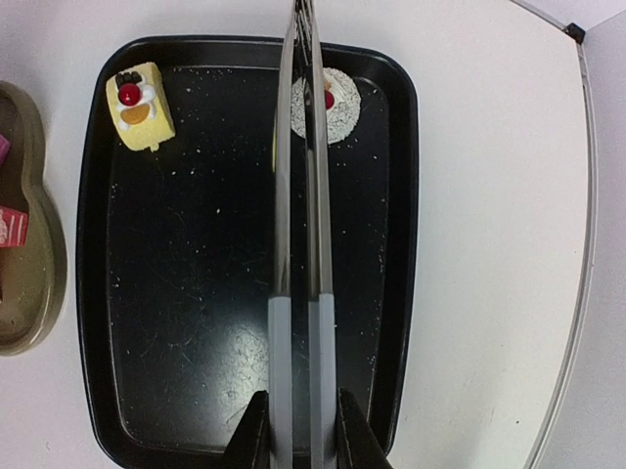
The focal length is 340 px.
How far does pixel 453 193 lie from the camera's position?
261 millimetres

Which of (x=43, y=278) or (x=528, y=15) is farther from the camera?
(x=528, y=15)

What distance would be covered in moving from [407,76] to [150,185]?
0.209 metres

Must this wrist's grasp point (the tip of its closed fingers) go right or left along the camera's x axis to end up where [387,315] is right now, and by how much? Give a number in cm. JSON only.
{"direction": "right", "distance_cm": 6.2}

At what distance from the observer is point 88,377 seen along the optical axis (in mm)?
197

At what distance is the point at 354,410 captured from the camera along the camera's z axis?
79 millimetres

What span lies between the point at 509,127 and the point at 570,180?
0.334 ft

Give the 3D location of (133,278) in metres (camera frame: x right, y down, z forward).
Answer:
(-0.128, 0.033, 0.226)

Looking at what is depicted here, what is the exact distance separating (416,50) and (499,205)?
15.7 centimetres

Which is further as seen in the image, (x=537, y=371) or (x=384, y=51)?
(x=537, y=371)

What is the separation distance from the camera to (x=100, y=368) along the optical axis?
21.2cm

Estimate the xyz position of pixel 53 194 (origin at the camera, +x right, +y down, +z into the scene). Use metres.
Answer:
(-0.203, -0.032, 0.217)

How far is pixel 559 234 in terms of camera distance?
0.279 meters

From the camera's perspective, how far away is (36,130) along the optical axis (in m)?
0.207

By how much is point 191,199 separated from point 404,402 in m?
0.239

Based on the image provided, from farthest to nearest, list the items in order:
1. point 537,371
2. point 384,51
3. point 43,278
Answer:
point 537,371
point 384,51
point 43,278

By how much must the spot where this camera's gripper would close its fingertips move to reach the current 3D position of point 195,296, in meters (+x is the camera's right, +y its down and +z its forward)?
(-0.080, -0.007, 0.140)

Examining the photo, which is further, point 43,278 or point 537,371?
point 537,371

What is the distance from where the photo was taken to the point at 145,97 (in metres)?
0.178

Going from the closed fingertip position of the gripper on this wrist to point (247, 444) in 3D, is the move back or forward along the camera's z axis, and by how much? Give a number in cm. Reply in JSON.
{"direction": "back", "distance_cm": 2.7}

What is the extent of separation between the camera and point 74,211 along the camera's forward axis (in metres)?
0.220

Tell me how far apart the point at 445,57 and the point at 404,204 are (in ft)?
0.503

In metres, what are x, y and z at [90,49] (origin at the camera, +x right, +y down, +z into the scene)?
(-0.187, -0.161, 0.219)

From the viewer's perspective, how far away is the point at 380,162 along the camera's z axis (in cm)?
25.1

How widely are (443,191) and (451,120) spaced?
6.4cm

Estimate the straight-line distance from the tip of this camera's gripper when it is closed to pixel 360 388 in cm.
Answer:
17.7

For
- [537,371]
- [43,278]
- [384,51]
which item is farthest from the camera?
[537,371]
